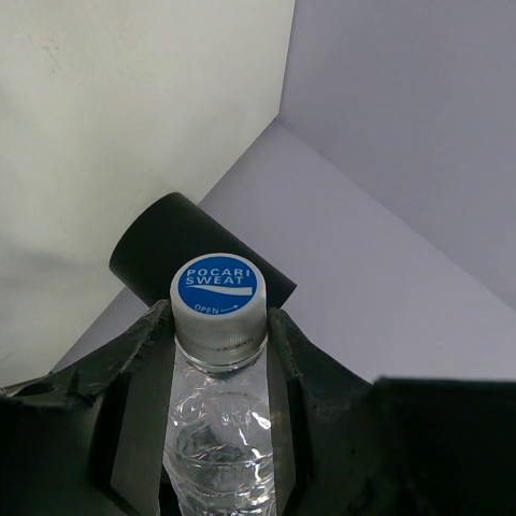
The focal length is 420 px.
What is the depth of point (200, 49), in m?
0.444
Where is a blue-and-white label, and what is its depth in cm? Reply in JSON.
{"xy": [218, 285], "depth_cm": 13.5}
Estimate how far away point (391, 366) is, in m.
0.841
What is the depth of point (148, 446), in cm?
10.2
